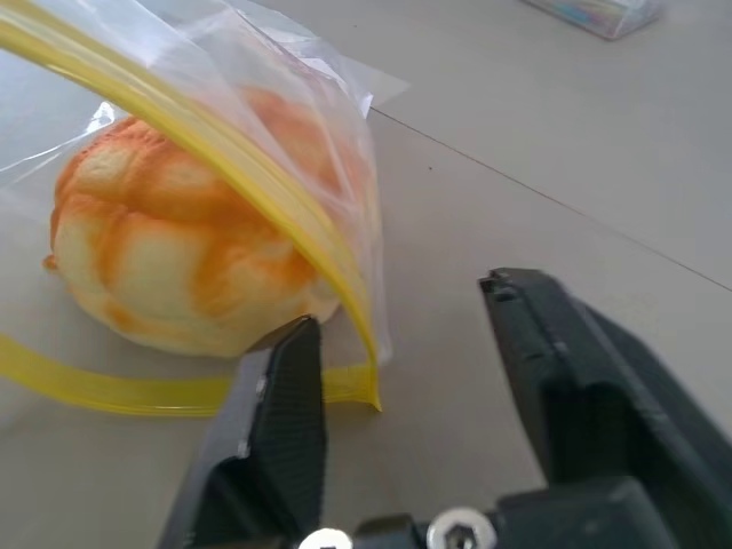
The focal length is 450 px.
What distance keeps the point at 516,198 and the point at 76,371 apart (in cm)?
15.2

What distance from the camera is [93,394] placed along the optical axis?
11.7 cm

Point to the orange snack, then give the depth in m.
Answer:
(184, 276), 0.101 m

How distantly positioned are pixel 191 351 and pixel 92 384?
0.03m

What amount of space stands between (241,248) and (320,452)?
1.82 inches

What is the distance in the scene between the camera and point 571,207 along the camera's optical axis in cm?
16.5

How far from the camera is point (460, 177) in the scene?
17.4cm

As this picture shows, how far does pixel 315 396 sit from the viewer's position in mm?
93

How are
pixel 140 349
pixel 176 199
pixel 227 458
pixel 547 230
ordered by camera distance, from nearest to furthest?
pixel 227 458 → pixel 176 199 → pixel 140 349 → pixel 547 230

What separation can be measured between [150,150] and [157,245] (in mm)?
23

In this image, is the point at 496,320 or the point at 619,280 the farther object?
the point at 619,280

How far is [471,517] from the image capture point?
0.06 meters

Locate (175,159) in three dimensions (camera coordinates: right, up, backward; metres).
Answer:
(-0.042, 0.026, -0.101)

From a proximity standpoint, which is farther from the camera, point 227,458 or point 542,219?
point 542,219

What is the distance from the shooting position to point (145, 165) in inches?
4.01

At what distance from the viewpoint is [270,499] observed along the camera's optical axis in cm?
6.8

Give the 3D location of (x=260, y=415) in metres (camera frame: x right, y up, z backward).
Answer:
(-0.015, -0.021, -0.067)

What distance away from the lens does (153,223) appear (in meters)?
0.10
